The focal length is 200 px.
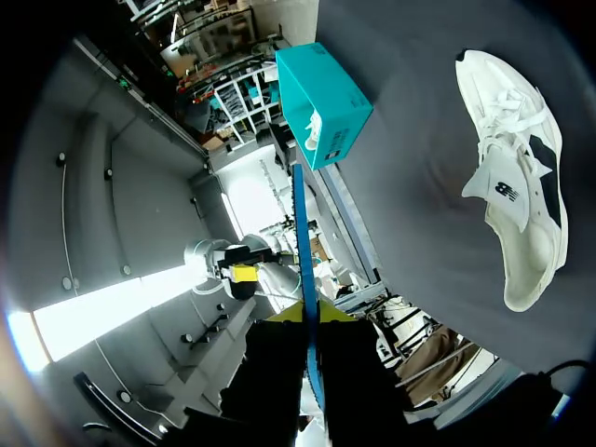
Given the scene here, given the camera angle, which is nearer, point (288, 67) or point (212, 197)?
point (288, 67)

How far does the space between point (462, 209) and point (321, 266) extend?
4363 millimetres

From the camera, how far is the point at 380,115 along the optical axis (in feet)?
1.241

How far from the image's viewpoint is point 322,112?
37.5 centimetres

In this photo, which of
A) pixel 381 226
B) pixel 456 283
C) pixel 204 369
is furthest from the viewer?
pixel 204 369

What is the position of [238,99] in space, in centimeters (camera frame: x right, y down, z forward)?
(-137.3, -241.7, 286.5)

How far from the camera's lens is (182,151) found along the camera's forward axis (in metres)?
3.448

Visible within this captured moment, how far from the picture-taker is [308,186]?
203.2 cm

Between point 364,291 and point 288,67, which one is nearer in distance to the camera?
point 288,67

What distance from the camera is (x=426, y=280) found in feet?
1.674

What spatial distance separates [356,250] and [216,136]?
4.370 metres

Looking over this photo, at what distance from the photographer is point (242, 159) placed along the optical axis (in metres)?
4.689

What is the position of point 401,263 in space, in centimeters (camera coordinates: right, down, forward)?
(32.3, 12.3, 65.2)

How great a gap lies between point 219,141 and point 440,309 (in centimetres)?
521.5

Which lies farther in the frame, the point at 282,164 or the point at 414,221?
the point at 282,164

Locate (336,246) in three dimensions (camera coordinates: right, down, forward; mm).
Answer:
(255, 183, 2076)

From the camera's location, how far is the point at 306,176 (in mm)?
1877

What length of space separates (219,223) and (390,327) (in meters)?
4.542

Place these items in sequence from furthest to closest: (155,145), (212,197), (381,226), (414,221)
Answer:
(212,197) → (155,145) → (381,226) → (414,221)

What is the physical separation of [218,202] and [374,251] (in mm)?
4744

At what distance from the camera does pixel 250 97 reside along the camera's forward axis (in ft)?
10.267

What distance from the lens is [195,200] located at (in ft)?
14.528

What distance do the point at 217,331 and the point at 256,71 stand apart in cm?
447.6
